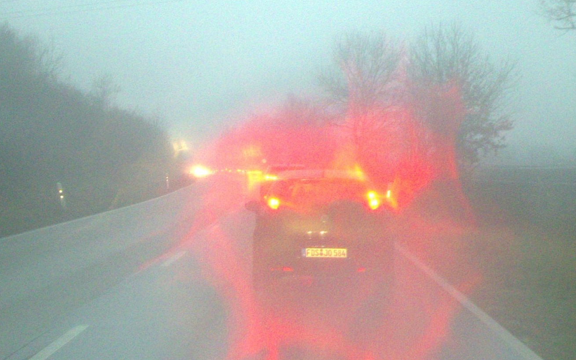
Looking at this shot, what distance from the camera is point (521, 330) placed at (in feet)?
46.4

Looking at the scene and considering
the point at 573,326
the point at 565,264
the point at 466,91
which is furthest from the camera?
the point at 466,91

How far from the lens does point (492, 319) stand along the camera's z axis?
48.7 ft

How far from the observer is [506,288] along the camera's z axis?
1829 cm

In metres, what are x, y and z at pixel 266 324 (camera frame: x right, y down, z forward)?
(-0.23, 1.58, 16.59)

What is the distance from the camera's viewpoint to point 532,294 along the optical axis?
17225 millimetres

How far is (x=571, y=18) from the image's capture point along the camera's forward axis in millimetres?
37821

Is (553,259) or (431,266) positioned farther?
(553,259)

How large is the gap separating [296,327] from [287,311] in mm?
209

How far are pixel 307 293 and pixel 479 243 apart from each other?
11216mm

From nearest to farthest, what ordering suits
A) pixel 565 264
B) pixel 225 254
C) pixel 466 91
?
pixel 225 254, pixel 565 264, pixel 466 91

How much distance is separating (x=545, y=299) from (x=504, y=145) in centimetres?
5001

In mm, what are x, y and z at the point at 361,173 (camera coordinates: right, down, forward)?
(812, -77, 16714)

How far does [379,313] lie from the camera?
16568mm

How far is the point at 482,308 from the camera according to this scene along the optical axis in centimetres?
1625

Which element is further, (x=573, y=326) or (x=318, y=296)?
(x=318, y=296)

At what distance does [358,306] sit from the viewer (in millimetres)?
16541

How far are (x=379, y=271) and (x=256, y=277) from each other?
136 centimetres

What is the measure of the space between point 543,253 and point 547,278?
265cm

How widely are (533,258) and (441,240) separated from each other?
22.4ft

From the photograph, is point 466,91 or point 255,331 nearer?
point 255,331

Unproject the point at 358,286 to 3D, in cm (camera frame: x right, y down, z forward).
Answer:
(78, 116, 1660)

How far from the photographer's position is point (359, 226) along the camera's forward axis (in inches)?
655
